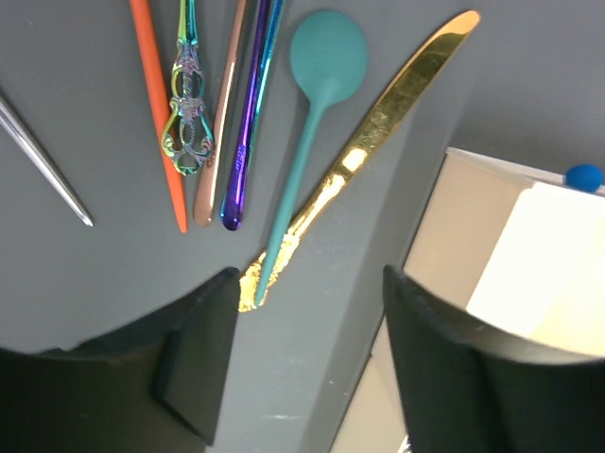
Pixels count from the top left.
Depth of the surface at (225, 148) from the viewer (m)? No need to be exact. roughly 0.20 m
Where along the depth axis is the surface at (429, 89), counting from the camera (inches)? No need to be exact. roughly 8 in
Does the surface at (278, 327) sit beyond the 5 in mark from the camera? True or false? true
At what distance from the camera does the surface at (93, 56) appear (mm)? roughly 174 mm
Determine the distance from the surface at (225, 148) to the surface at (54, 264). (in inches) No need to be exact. roughly 5 in
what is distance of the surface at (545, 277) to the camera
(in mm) roughly 293 mm
